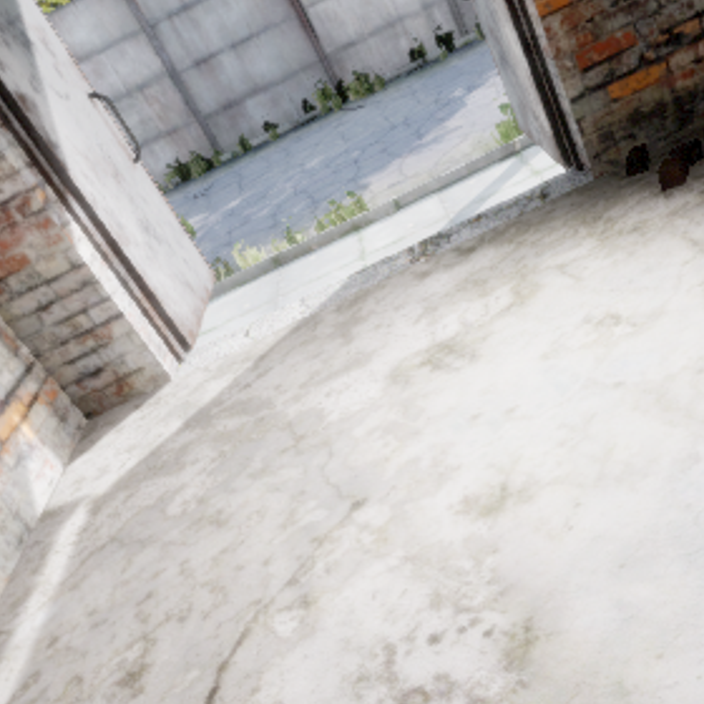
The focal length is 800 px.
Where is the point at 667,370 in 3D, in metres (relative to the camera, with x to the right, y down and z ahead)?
(0.98, 0.06, 2.36)

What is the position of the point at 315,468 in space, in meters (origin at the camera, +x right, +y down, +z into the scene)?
(-0.11, 0.43, 2.91)

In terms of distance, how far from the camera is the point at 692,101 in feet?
12.6

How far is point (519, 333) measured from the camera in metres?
3.02

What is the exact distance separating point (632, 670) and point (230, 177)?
15570mm

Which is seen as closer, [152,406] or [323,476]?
[323,476]

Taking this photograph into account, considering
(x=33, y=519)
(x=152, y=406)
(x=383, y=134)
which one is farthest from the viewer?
(x=383, y=134)

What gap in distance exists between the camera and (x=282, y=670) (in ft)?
6.93

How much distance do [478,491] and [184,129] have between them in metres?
17.2

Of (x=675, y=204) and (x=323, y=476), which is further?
(x=675, y=204)

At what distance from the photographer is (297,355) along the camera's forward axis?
153 inches

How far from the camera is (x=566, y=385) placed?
8.40ft

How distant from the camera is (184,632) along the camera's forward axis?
2.47 meters

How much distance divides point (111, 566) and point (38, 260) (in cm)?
172

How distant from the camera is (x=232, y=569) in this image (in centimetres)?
263

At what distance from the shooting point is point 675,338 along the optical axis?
8.14ft

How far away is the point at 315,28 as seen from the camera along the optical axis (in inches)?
686

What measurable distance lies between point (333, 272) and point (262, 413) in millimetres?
5267

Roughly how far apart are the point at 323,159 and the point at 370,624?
1236 centimetres

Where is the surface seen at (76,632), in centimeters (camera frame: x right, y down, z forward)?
(-88, 94, 278)

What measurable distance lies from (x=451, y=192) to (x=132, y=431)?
233 inches

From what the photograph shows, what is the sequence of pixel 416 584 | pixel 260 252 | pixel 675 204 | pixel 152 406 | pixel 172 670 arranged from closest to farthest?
1. pixel 416 584
2. pixel 172 670
3. pixel 675 204
4. pixel 152 406
5. pixel 260 252

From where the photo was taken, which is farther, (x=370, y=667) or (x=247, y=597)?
(x=247, y=597)
